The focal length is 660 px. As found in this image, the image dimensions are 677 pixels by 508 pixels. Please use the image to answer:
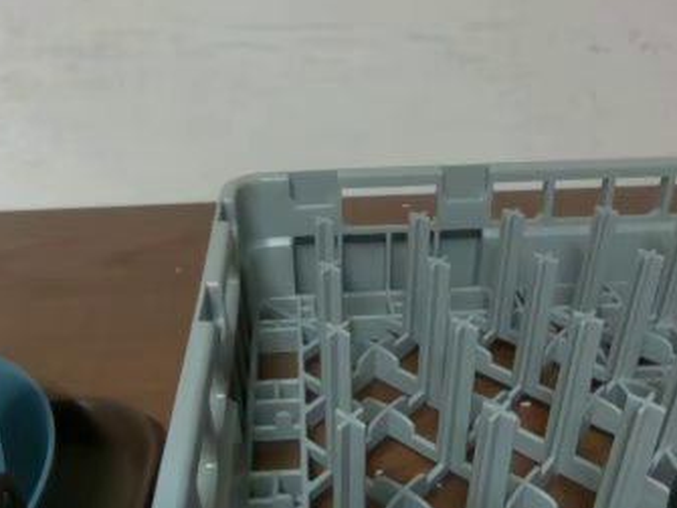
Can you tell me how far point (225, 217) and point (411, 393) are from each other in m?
0.140

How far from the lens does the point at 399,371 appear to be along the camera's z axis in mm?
361

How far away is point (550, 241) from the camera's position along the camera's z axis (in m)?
0.427

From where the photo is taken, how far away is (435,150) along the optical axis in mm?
614

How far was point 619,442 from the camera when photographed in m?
0.250

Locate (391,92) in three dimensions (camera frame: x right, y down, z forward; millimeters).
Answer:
(46, -142, 586)

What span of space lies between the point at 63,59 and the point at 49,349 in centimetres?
26.5

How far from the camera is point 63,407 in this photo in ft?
1.164

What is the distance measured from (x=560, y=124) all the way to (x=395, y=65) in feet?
0.541

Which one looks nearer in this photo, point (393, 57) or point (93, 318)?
point (93, 318)

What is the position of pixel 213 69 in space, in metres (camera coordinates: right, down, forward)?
(-0.107, -0.156, 0.566)

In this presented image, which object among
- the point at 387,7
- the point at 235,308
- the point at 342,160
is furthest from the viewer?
the point at 342,160

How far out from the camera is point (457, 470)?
0.985 ft

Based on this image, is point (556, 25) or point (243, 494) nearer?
point (243, 494)

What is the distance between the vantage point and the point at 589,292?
1.366 ft

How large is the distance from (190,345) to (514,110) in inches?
17.48

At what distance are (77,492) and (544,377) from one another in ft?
0.840

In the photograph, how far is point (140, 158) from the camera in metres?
0.597

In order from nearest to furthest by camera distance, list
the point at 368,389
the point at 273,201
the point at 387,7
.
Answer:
1. the point at 368,389
2. the point at 273,201
3. the point at 387,7

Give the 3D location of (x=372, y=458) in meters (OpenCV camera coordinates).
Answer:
(0.017, 0.099, 0.313)

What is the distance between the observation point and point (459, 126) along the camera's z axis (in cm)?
60.4

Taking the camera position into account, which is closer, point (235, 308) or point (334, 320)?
point (235, 308)

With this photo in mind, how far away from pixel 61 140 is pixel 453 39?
35.4 centimetres
